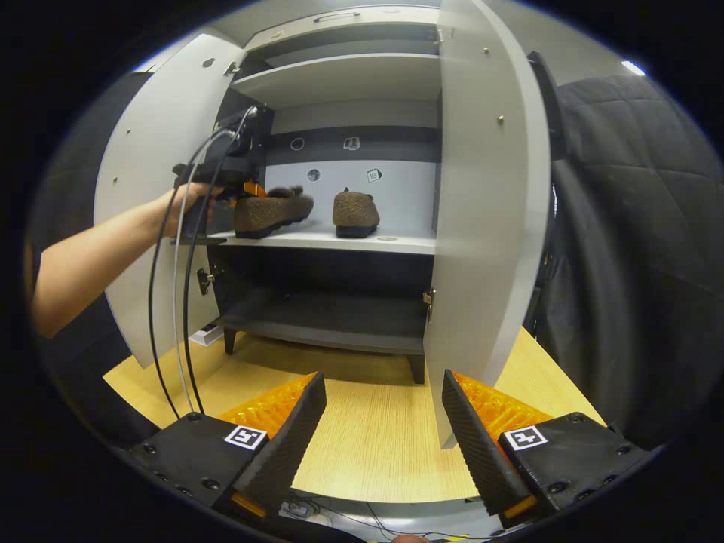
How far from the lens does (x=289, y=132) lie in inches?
23.33

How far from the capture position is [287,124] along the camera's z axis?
1.918 ft

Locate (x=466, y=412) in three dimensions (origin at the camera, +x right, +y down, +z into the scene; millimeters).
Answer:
(48, 77, 89)

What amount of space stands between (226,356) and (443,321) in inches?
20.85

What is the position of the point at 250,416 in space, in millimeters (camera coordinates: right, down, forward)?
(-57, 78, 86)

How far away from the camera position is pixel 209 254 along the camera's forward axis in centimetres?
45.5

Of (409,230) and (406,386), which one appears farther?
(409,230)

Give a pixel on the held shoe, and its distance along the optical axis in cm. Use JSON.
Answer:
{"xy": [271, 211], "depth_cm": 42.0}

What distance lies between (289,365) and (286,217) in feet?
1.225

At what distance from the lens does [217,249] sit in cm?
48.0

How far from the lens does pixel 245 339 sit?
590mm

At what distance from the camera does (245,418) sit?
84 millimetres

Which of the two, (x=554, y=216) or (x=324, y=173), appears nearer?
(x=324, y=173)

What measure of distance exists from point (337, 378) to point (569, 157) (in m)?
1.284

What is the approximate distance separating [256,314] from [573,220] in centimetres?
117.3

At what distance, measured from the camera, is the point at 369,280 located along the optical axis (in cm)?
69.4

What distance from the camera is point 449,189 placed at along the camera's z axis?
28.6 centimetres

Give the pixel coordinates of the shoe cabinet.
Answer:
[354, 84]

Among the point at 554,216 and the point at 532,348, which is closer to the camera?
the point at 532,348

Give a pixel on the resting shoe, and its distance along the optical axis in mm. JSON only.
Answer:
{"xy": [356, 211], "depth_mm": 381}

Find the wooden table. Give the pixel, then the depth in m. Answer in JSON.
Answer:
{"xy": [369, 430], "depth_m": 0.337}
